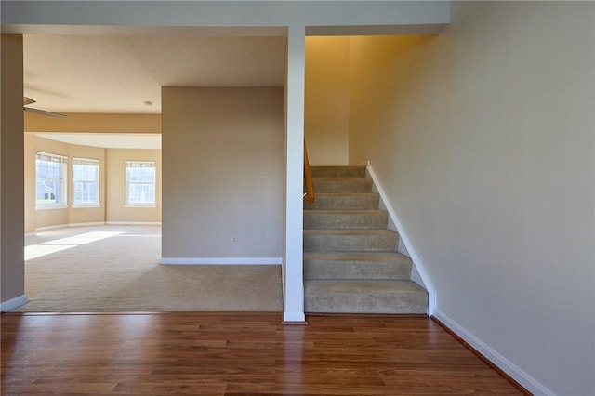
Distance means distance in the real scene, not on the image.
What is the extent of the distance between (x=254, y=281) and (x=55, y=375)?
6.14 ft

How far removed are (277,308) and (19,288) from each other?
2.29m

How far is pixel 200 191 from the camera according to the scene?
408 centimetres

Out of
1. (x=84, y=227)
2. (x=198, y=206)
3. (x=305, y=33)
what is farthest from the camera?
(x=84, y=227)

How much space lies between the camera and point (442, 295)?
7.17ft

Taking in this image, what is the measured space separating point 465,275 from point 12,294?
3.64 meters

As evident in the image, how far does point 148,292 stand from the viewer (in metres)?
2.80

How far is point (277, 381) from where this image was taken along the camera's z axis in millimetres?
1498

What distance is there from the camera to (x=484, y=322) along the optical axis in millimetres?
1719

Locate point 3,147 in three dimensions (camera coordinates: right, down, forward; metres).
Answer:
(-2.45, -0.42, 2.33)

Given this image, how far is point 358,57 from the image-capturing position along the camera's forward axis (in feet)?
14.3

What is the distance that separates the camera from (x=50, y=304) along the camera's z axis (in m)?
2.47

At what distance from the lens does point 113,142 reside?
802 cm

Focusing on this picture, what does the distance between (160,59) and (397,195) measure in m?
3.03

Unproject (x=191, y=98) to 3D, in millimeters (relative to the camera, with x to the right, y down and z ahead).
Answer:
(-1544, -1449, 4051)

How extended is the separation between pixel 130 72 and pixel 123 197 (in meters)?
6.86

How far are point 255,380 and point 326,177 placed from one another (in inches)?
114

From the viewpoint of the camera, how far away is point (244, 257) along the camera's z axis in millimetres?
4070

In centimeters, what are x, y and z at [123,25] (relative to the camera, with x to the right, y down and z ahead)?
(-135, -134, 216)

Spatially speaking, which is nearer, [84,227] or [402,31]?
[402,31]

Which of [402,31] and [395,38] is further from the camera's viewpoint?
[395,38]

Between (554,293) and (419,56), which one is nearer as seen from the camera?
(554,293)

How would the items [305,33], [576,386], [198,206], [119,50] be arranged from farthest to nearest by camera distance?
[198,206] > [119,50] > [305,33] > [576,386]
